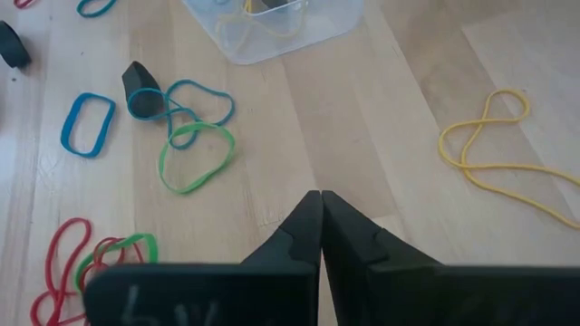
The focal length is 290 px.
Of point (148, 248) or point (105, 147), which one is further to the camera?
point (105, 147)

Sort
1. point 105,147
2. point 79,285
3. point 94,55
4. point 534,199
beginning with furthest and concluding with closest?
1. point 94,55
2. point 105,147
3. point 79,285
4. point 534,199

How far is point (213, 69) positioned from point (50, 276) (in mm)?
205

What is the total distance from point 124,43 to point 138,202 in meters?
0.17

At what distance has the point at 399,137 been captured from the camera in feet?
0.67

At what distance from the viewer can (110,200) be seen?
0.23 metres

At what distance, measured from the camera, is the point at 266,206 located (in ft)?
0.67

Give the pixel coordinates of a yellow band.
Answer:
[494, 158]

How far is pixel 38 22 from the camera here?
327 mm

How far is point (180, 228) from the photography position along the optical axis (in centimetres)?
21.1

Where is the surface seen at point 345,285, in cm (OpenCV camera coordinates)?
(1.5, 3.2, 7.5)

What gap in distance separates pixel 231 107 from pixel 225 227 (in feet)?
0.32

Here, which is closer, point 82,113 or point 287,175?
point 287,175

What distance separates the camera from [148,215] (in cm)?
21.9

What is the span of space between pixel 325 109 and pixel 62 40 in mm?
294

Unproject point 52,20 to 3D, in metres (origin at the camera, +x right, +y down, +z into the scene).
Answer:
(-0.261, -0.159, 0.323)

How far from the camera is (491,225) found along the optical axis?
175mm

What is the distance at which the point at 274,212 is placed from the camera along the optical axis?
203mm
